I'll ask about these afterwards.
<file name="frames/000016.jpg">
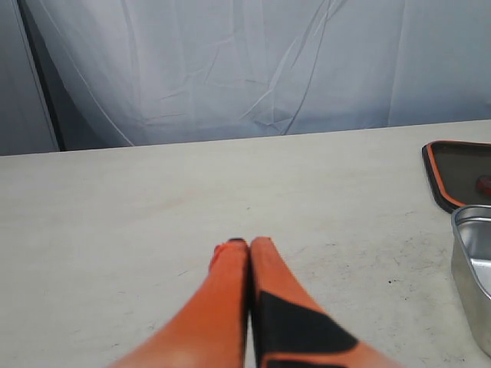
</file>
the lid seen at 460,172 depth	55.0 cm
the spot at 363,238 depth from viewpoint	43.1 cm
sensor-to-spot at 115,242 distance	43.9 cm
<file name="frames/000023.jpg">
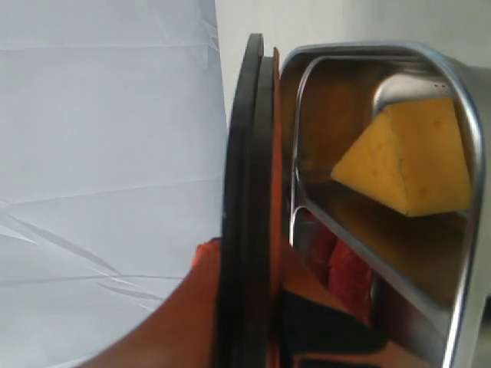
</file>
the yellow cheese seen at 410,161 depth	16.2 cm
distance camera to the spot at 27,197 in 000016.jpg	53.8 cm
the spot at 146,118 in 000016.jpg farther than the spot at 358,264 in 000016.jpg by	32.1 cm
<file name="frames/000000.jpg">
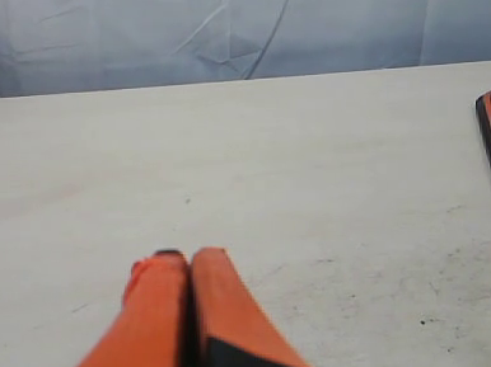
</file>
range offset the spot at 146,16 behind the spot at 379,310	29.8 cm
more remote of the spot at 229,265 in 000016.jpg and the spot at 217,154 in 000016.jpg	the spot at 217,154 in 000016.jpg
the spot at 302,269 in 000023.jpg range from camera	9.4 cm
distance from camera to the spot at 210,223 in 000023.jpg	68.1 cm
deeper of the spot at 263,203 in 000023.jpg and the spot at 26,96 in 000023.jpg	the spot at 26,96 in 000023.jpg
